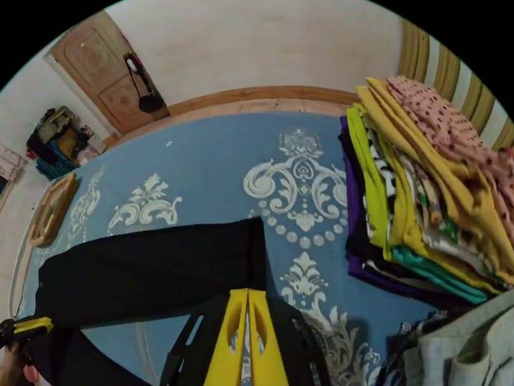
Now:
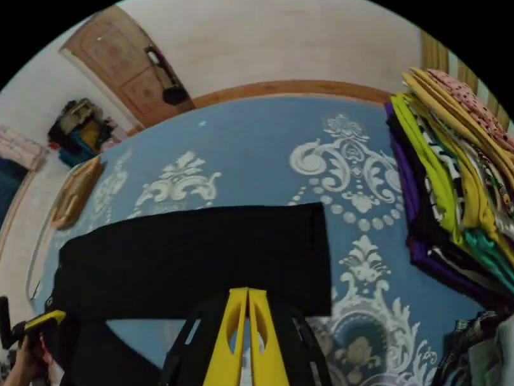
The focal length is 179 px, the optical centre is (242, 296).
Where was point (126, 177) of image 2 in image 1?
[100, 196]
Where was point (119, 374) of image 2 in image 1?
[103, 383]
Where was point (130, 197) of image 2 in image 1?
[103, 218]
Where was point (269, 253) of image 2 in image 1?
[220, 274]
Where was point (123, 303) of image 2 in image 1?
[102, 319]
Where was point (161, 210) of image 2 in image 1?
[131, 231]
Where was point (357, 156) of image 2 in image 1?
[307, 173]
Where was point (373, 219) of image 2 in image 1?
[314, 236]
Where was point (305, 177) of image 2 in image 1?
[255, 200]
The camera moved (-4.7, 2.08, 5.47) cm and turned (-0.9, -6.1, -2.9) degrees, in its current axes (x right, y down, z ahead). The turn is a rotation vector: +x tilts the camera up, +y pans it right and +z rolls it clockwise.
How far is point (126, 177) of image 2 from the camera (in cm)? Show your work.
Same point in image 1: (100, 196)
Lens distortion: too large to triangulate
Depth ≈ 49.8 cm
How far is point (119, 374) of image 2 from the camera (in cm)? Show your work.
Same point in image 1: (103, 383)
Lens distortion: too large to triangulate
Depth ≈ 33.3 cm
